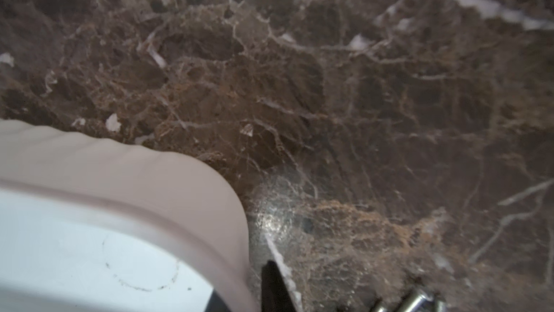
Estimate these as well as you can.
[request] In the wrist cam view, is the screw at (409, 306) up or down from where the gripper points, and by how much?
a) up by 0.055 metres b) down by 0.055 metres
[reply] b
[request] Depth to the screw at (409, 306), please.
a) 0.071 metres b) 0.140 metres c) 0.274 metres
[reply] b
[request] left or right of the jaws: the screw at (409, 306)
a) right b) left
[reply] a
